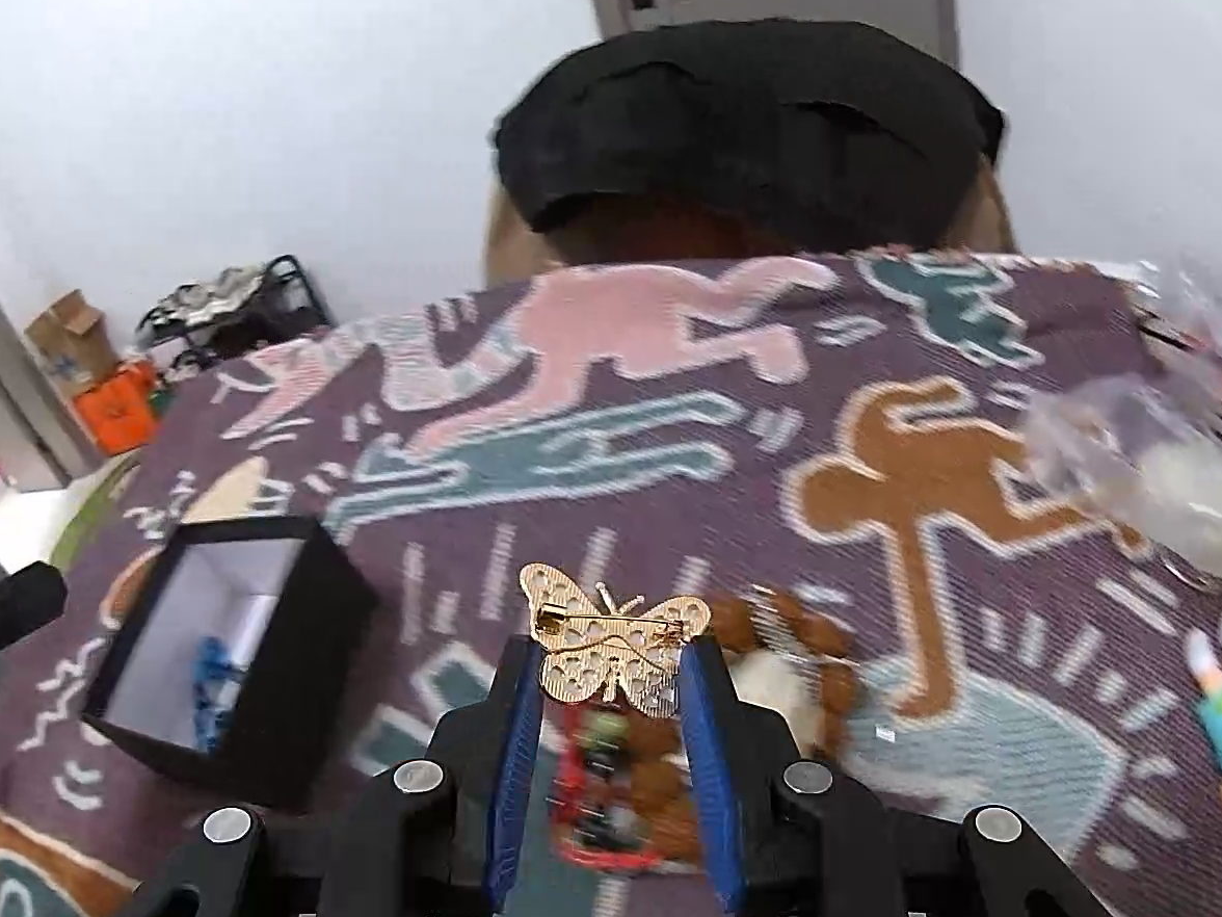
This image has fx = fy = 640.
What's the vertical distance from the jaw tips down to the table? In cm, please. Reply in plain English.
I'd estimate 10.1 centimetres.
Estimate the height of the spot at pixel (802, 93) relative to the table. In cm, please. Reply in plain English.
It's 9.5 centimetres up.
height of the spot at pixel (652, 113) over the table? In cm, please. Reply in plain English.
It's 8.9 centimetres up.
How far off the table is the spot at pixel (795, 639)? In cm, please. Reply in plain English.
It's 2.2 centimetres up.
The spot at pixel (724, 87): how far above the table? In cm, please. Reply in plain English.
It's 10.2 centimetres up.
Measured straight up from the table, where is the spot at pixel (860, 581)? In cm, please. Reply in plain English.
Its height is 0.0 centimetres.
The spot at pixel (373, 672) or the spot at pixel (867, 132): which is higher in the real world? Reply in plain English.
It's the spot at pixel (867, 132).
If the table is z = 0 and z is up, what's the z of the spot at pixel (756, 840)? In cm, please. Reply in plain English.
It's 13.5 centimetres up.
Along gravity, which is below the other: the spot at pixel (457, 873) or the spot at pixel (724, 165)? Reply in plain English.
It's the spot at pixel (724, 165).
